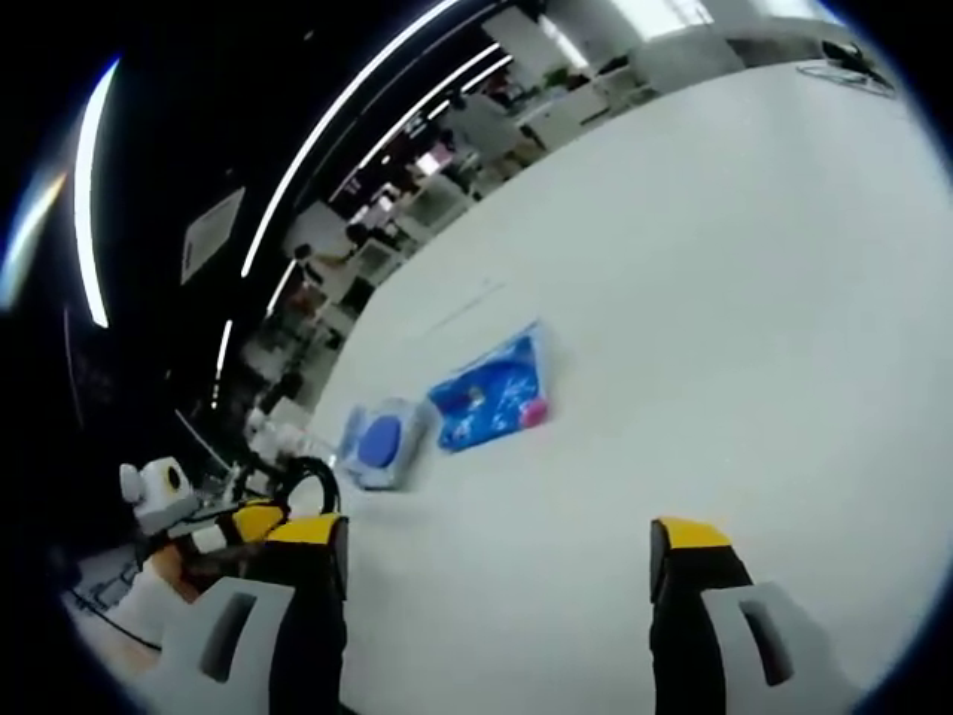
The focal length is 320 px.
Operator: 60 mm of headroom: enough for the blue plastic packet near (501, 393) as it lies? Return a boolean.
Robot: True
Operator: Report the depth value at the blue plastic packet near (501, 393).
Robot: 289 mm
